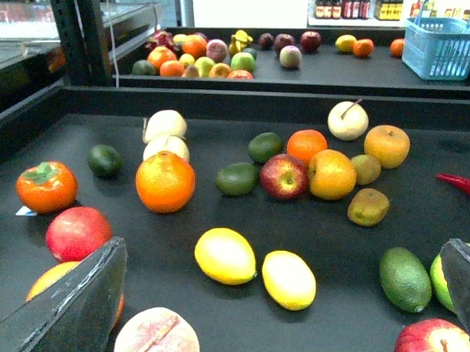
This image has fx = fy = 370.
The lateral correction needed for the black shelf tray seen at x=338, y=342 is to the right.
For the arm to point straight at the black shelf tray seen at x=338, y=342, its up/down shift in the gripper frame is 31.4 cm down.
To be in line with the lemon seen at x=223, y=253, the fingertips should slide 4.5 cm left.
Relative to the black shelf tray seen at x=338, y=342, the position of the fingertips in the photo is higher.
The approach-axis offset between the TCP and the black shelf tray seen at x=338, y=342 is 18.9 cm.
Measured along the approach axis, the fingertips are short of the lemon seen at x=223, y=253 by 28.9 cm.
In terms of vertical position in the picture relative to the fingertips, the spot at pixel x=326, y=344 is further down.
